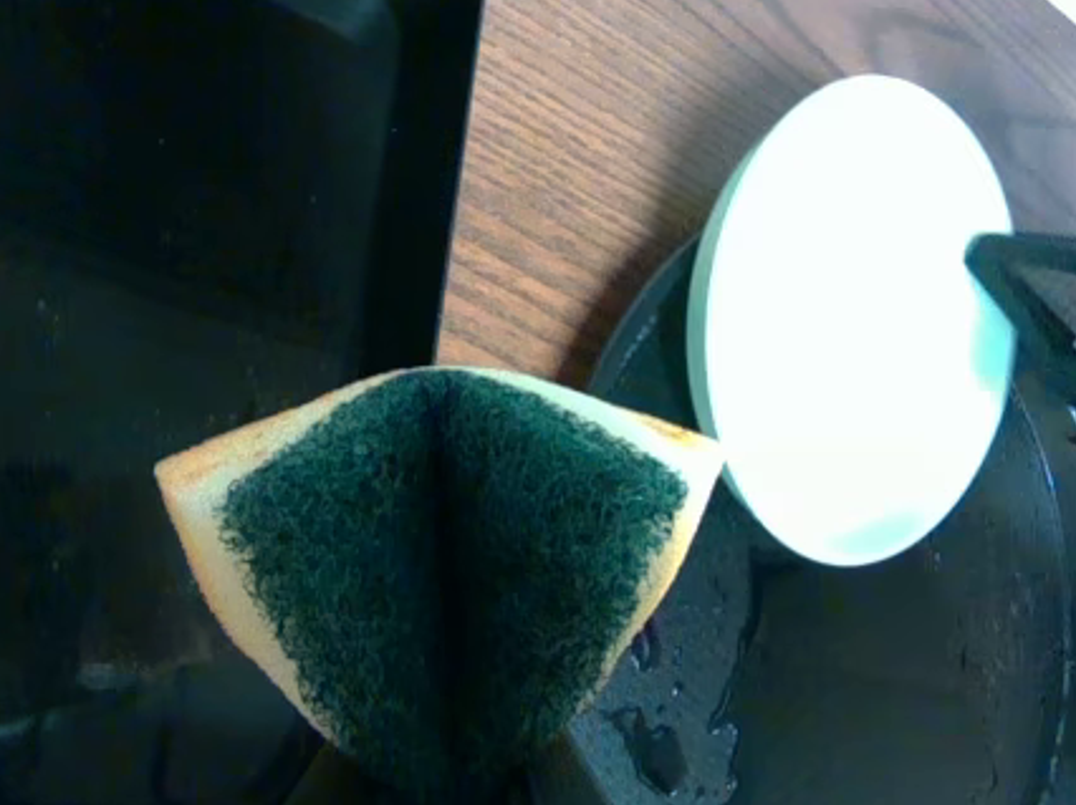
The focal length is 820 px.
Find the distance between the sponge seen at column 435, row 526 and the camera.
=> 80 mm.
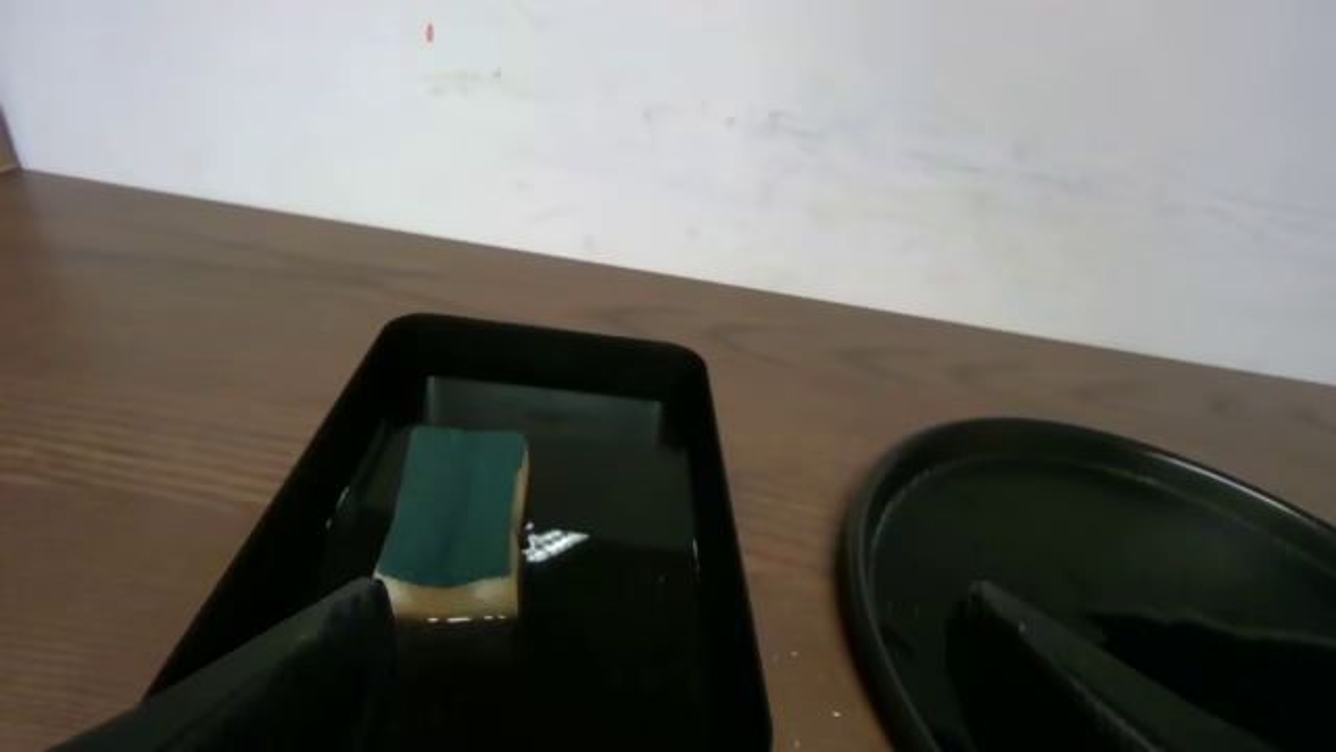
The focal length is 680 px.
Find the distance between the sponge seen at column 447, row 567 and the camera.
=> 275 mm.
